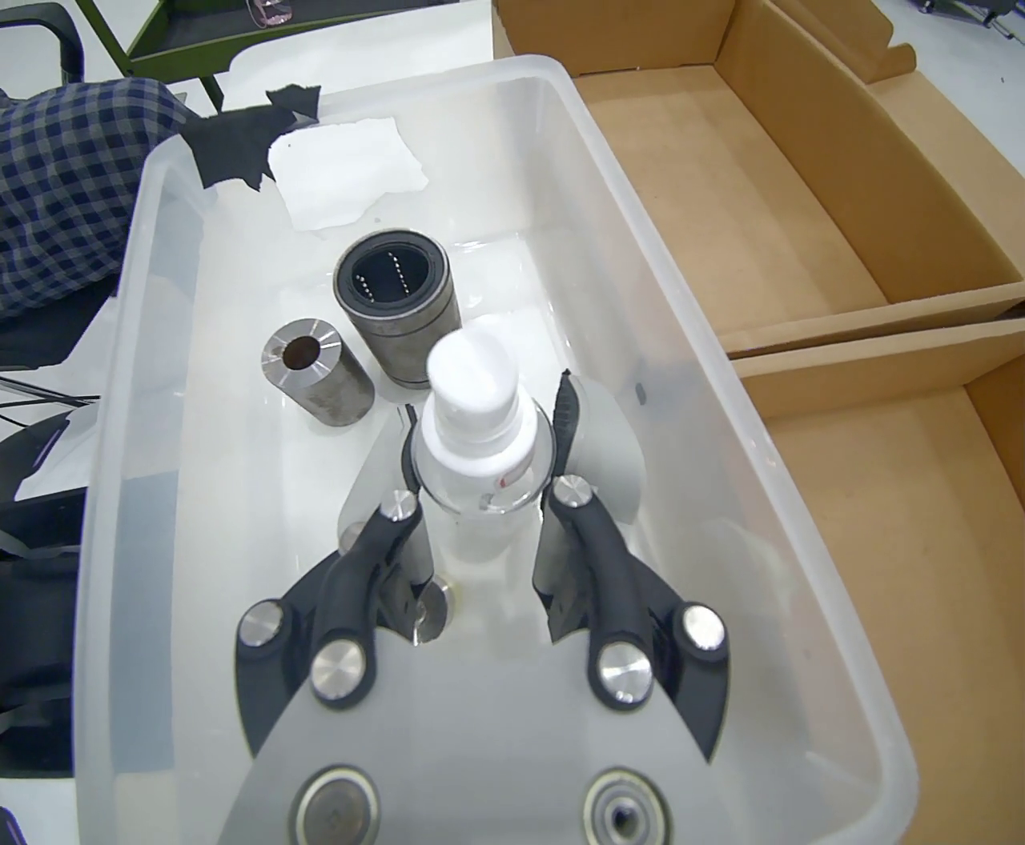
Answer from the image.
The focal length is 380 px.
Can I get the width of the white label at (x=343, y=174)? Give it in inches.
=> It's about 1.8 inches across.
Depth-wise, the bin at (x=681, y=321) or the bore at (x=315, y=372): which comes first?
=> The bin is the nearer one.
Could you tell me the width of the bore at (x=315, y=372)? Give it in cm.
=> Around 3.5 centimeters, I'd say.
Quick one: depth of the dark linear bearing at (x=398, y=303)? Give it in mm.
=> 156 millimeters.
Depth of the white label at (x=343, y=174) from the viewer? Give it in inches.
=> Somewhere near 7.7 inches.
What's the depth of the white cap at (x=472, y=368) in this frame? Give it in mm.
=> 76 millimeters or so.
